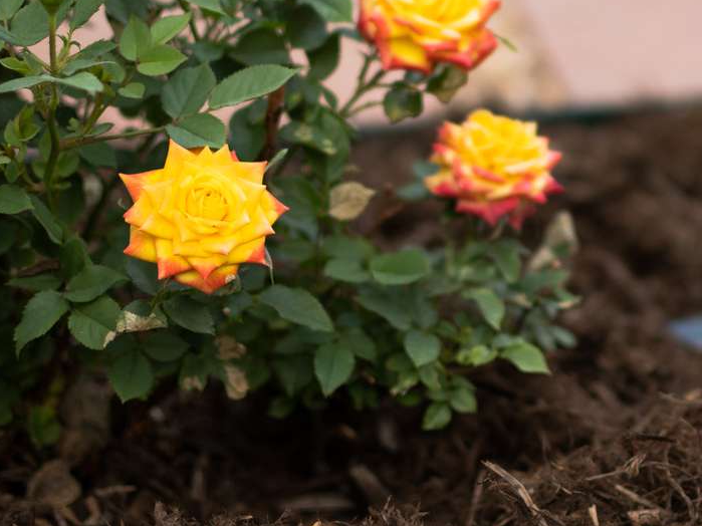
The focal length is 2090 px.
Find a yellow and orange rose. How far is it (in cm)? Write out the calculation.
Pixel: (200, 216)
Endpoints: (124, 219), (287, 208)
Apparent size = sqrt((287 - 124)^2 + (219 - 208)^2) = 163 px
Actual size ≈ 4.7 cm
Distance from the camera = focal length * actual size / apparent size = 2090 * 4.7 / 163 = 60.3 cm
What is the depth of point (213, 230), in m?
0.598
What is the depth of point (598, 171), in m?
0.910
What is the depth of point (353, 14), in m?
0.685
